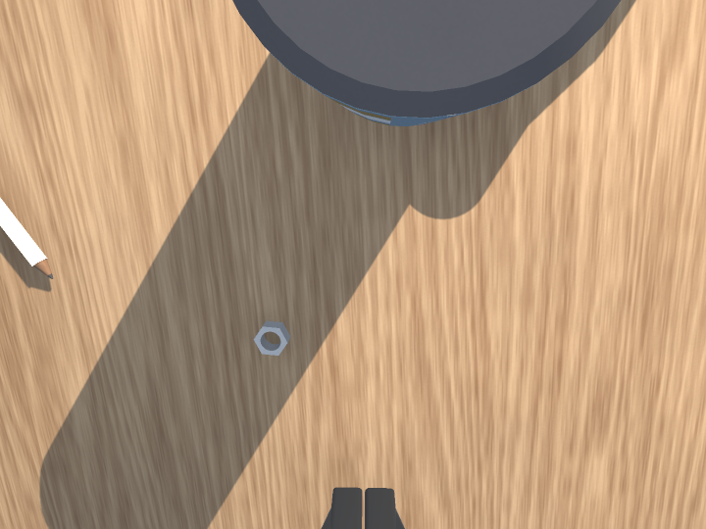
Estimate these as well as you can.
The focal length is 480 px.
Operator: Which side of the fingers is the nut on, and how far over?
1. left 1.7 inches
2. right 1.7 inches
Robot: 1.
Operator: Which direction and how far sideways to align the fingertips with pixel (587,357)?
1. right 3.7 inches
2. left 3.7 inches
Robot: 1.
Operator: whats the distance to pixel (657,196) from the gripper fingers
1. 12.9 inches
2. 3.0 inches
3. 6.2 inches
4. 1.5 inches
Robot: 3.
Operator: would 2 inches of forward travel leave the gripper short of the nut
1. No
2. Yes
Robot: 2.
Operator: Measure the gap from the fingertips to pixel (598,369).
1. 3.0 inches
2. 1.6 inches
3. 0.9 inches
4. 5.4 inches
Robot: 4.
